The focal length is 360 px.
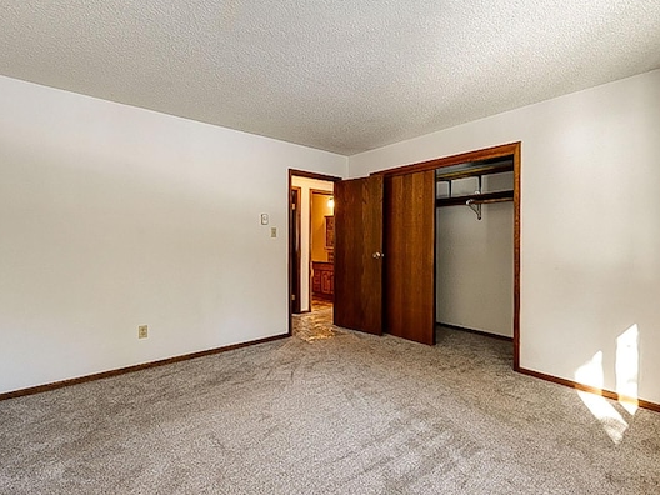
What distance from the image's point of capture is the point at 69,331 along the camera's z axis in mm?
3009

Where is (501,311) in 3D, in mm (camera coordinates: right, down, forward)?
(2098, 782, 4272)

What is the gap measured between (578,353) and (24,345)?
4.21m

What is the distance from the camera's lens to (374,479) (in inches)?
67.6

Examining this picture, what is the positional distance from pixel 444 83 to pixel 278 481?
2.73 meters

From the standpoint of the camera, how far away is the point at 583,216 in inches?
107

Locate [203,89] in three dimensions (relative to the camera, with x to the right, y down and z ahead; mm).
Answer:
(-974, -1229, 2892)

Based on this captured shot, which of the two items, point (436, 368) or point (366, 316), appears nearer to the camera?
point (436, 368)

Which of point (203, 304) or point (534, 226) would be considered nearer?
point (534, 226)

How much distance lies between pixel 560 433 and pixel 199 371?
2.78 metres

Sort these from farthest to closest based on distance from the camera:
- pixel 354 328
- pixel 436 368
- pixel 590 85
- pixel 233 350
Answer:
pixel 354 328 > pixel 233 350 > pixel 436 368 > pixel 590 85

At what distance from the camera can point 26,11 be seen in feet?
6.47

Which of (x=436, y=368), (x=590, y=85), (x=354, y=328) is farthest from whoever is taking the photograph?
(x=354, y=328)

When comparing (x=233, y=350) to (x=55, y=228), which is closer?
(x=55, y=228)

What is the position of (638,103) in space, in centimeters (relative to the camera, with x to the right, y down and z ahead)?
(218, -102, 242)

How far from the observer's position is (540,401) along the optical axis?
8.18ft

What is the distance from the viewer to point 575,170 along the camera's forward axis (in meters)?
2.75

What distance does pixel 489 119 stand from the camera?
11.0ft

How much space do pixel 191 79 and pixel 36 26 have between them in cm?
86

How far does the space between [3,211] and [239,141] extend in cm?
204

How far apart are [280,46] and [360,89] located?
79 centimetres

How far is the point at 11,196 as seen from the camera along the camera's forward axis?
278 cm

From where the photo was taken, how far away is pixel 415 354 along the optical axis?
364 cm
